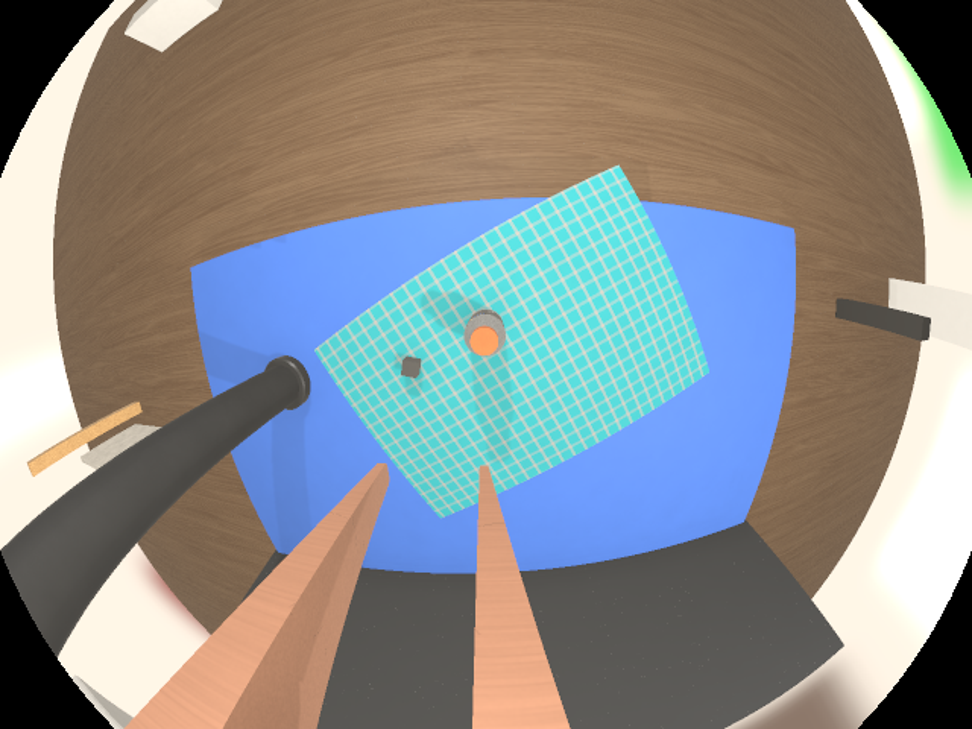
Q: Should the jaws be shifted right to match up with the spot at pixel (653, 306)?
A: Yes.
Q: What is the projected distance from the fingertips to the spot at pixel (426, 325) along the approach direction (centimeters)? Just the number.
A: 35.4
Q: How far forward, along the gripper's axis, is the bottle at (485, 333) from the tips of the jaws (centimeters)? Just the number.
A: 24.0
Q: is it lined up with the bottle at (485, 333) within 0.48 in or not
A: No.
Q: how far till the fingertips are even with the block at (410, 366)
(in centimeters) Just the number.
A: 33.2
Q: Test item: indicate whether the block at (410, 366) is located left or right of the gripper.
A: left
